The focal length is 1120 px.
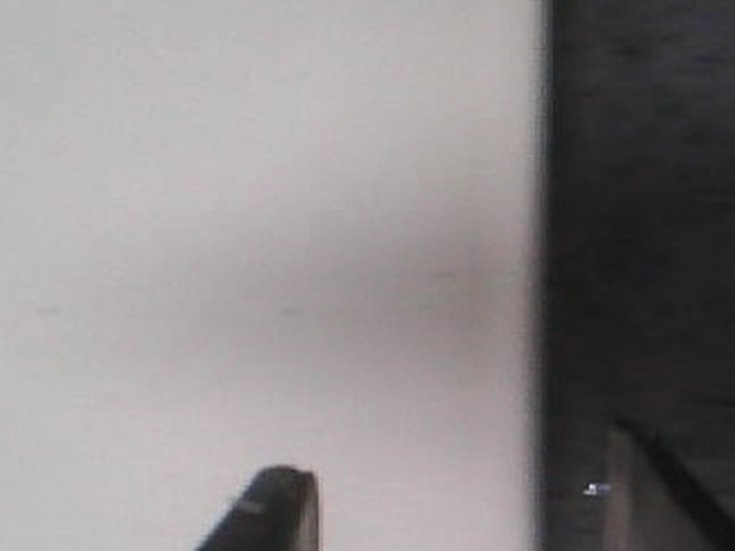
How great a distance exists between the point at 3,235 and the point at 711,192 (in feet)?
0.43

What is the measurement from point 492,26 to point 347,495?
9.1cm

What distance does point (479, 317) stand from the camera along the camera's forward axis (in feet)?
0.68

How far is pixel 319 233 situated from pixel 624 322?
2.32 inches

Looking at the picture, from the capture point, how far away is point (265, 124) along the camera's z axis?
0.21 metres

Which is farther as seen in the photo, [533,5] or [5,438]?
[5,438]

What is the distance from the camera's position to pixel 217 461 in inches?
8.42

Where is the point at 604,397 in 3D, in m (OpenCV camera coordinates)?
(0.044, 0.023, 0.206)

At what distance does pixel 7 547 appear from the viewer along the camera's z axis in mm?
220

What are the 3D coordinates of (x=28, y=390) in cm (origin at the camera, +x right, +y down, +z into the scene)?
(-6.3, 2.1, 21.8)

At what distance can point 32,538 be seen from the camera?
0.22 meters

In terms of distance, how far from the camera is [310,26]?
208mm

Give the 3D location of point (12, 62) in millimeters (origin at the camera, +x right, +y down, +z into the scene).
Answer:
(-66, -40, 215)

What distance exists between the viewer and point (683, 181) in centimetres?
20.2

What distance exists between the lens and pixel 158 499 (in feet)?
0.71

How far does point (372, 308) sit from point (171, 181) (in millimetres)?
44

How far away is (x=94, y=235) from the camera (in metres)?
0.21

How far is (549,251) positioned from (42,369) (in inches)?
3.85

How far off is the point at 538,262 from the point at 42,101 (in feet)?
0.32
